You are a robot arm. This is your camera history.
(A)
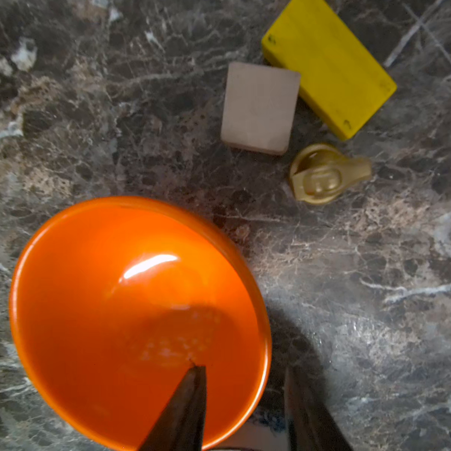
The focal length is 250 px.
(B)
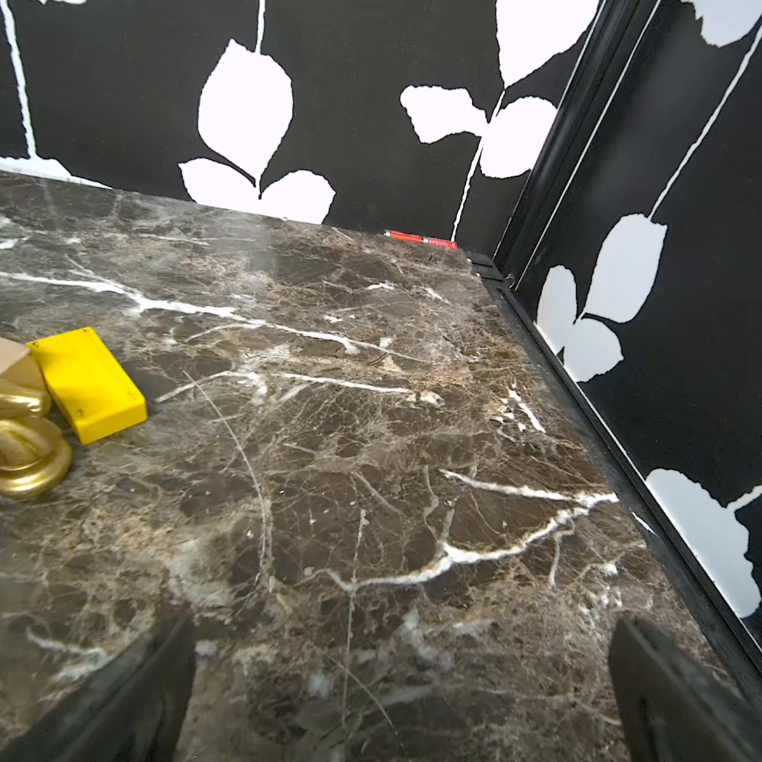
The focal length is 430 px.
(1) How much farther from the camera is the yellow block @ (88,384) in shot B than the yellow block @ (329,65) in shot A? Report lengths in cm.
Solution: 8.6 cm
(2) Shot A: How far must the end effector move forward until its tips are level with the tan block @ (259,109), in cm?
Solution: 5.4 cm
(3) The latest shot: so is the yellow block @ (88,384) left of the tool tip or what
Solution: yes
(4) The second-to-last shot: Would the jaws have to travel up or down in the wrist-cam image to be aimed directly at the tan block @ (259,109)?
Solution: up
